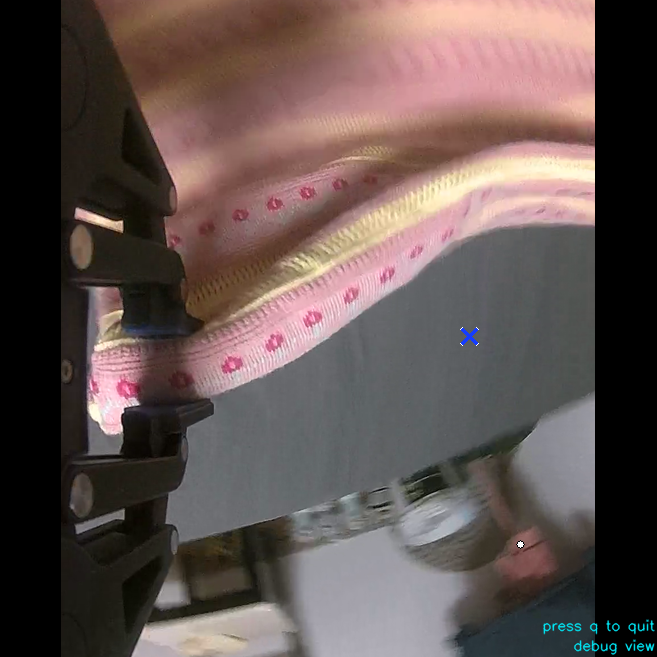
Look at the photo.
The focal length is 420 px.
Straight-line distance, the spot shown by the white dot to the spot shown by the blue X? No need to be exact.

Looks like 1075 mm.

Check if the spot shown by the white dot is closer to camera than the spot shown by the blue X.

No.

